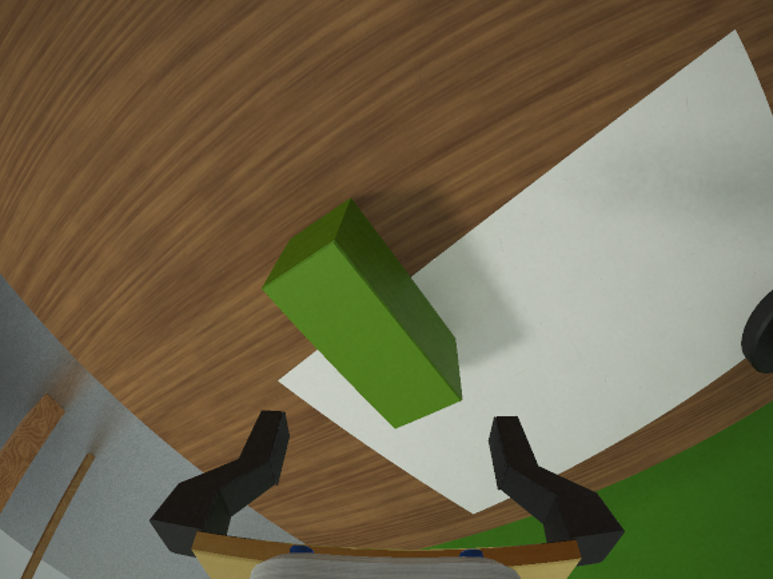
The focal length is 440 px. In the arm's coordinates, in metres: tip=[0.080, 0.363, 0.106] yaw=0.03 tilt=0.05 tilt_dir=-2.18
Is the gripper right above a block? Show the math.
Block: at (367, 316)
Spot straight below the gripper: (402, 216)
Error right in the picture ~ -0.016 m
Error up in the picture ~ -0.031 m
Picture right, in the arm's axes = (cos(yaw), sin(yaw)) = (cos(0.03), sin(0.03)) = (1.000, 0.030)
Picture up, in the arm's axes = (-sin(yaw), cos(yaw)) = (-0.030, 1.000)
Move = error right * picture right + error up * picture up = -0.016 * (1.000, 0.030) + (-0.031) * (-0.030, 1.000) = (-0.015, -0.031) m
Target = tip + move = (0.080, 0.363) + (-0.015, -0.031) = (0.065, 0.332) m
Distance to move = sqrt((-0.015)**2 + (-0.031)**2) = 0.034 m
Lined up (within 0.02 m)? 0.034 >= 0.02, so no
